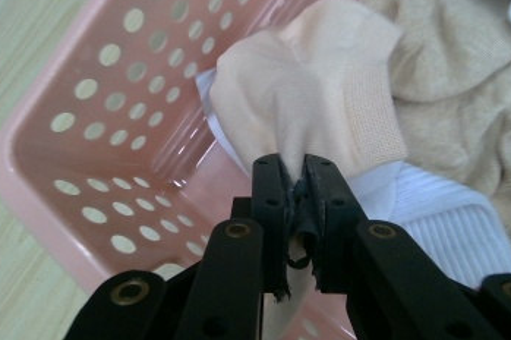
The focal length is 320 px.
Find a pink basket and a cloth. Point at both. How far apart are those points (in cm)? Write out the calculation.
Pink basket: pixel (119, 180), depth ≈ 14.4 cm
Cloth: pixel (302, 98), depth ≈ 12.2 cm
Offset across the image ≈ 8.7 cm
Depth offset = 14.4 − 12.2 = 2.2 cm
Total distance = √(offset across the image² + depth offset²) = √(8.7² + 2.2²) = 9.0 cm
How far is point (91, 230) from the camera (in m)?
0.104
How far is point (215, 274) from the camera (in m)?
0.059
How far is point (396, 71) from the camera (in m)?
0.146
